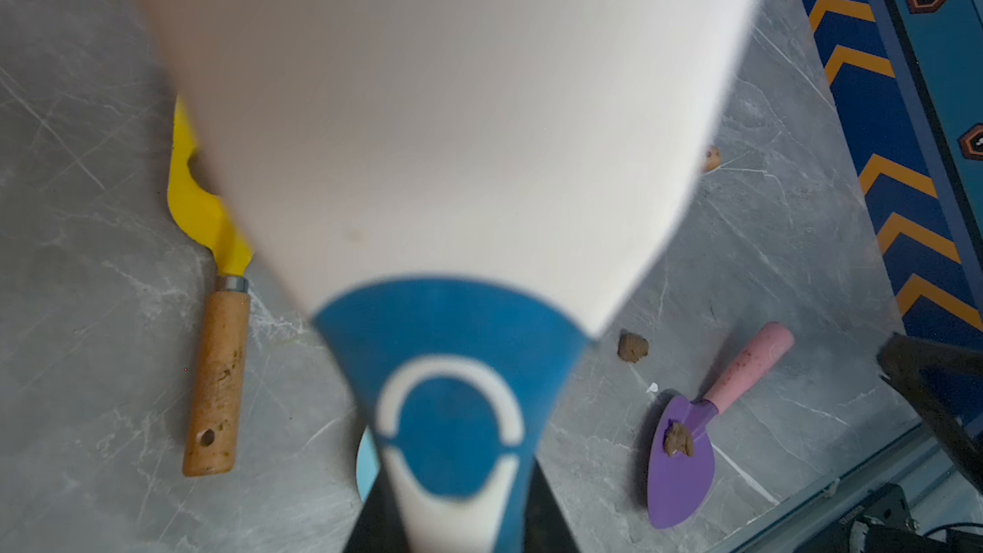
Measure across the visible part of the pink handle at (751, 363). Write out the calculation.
Physical size ≈ 9.6 cm
Endpoints: (713, 403), (786, 328)
Apparent size = sqrt((786 - 713)^2 + (403 - 328)^2) = 105 px
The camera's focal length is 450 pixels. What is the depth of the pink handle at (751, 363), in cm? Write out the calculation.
Distance = focal length * physical size / apparent size = 450 * 9.6 / 105 = 41.1 cm
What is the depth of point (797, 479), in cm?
42.7
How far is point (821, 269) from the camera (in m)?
0.524
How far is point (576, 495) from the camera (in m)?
0.318
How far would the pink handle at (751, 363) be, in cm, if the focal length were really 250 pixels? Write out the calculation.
Distance = focal length * physical size / apparent size = 250 * 9.6 / 105 = 22.9 cm
